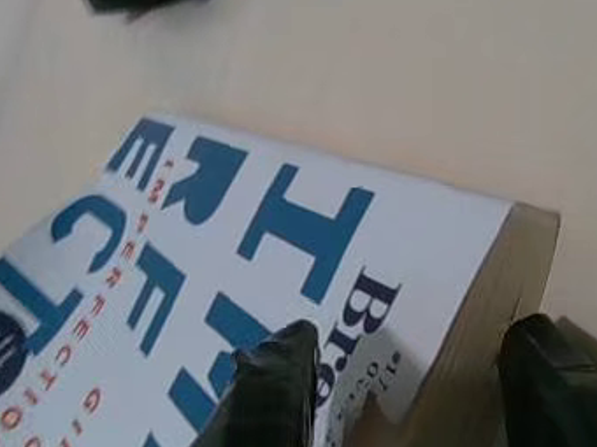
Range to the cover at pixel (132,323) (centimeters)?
18.8

